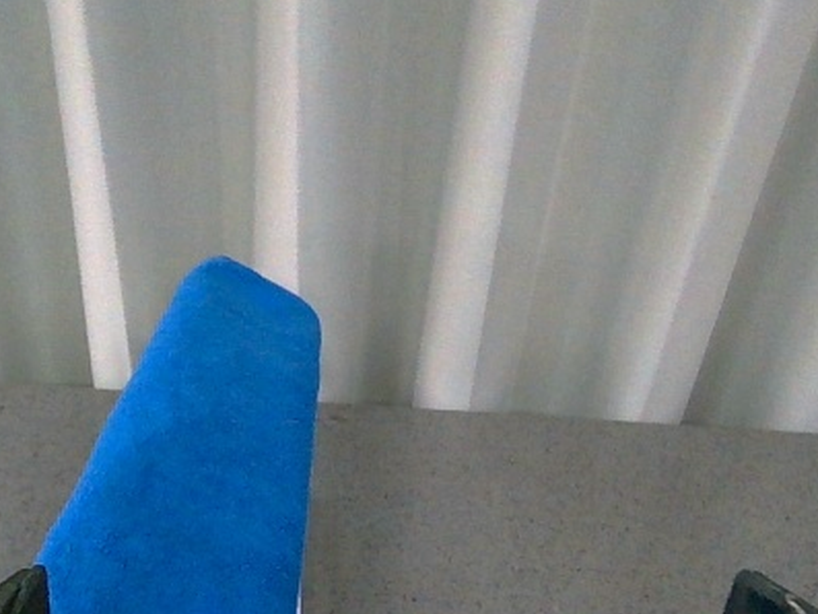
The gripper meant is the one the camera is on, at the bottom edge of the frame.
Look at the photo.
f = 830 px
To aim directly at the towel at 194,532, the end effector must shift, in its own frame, down.
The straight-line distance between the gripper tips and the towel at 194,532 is 8.4 inches.
